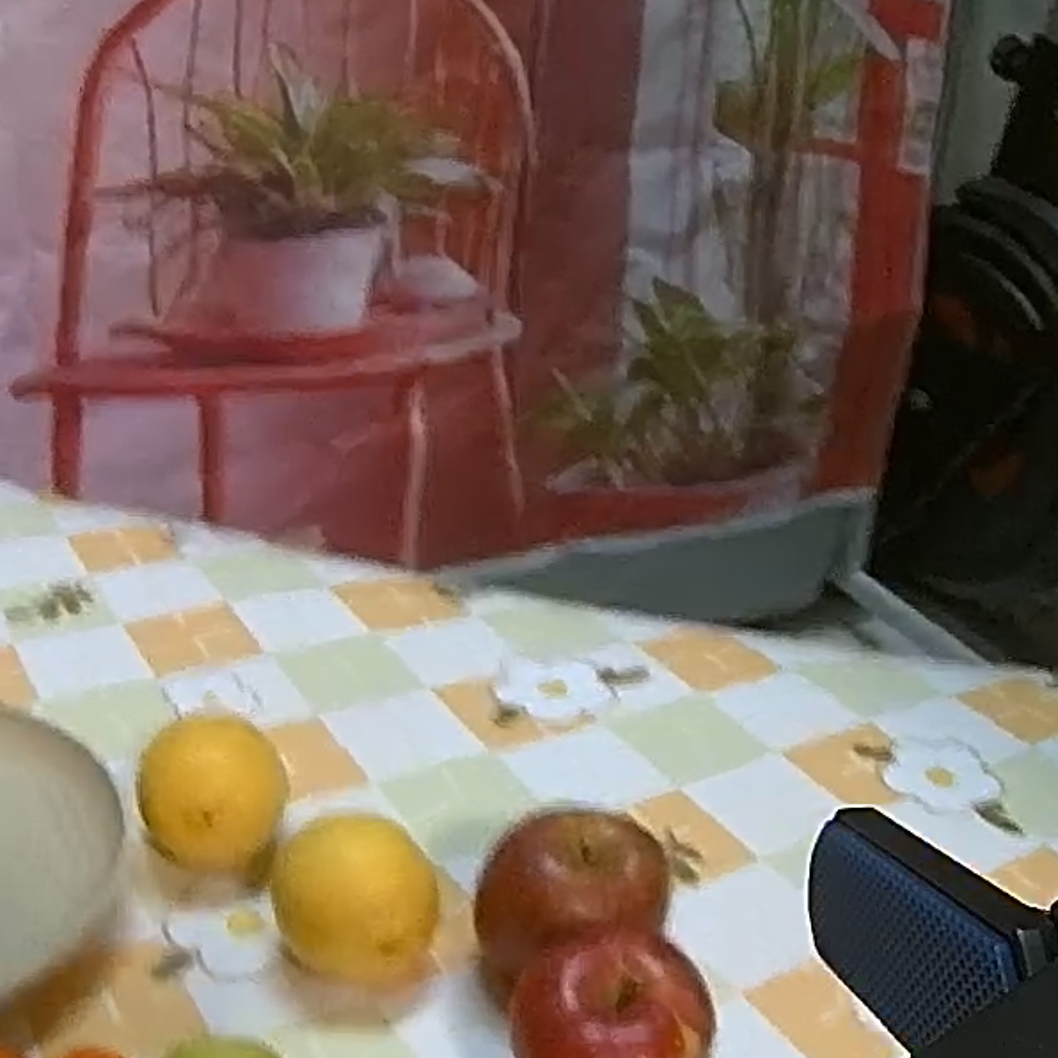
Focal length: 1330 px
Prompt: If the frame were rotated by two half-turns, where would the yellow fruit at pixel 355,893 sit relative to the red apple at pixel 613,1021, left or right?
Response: left

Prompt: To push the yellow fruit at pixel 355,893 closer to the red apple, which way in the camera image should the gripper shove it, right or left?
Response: right

